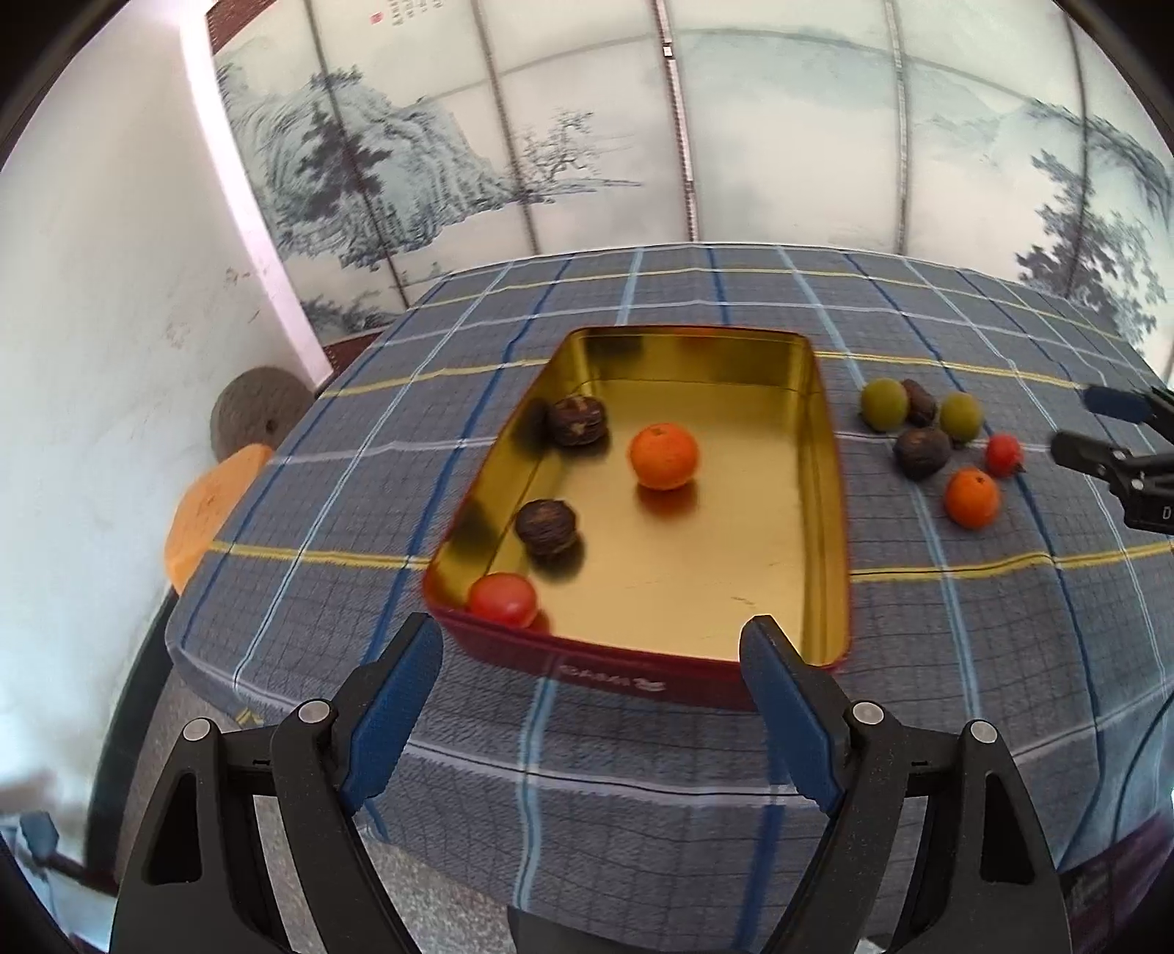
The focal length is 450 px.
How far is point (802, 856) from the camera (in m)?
0.120
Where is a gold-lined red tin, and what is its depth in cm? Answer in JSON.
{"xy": [833, 514], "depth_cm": 18.7}
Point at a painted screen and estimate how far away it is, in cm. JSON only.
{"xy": [661, 147], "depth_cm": 74.6}
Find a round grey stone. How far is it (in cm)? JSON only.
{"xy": [254, 412], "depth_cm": 124.2}
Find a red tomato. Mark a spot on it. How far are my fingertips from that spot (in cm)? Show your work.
Where the fingertips would meet: pixel (587, 614), depth ≈ 13.1 cm
Red tomato: pixel (503, 599), depth ≈ 19.7 cm
Ahead = object depth - fingertip depth = 19.7 - 13.1 = 6.6 cm
Right of the fingertips ≈ -3.8 cm
Down from the fingertips ≈ 1.1 cm
Distance = sqrt(ahead^2 + right^2 + down^2) = sqrt(6.6^2 + (-3.8)^2 + 1.1^2) = 7.7 cm
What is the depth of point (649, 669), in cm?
15.4
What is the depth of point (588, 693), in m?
0.189
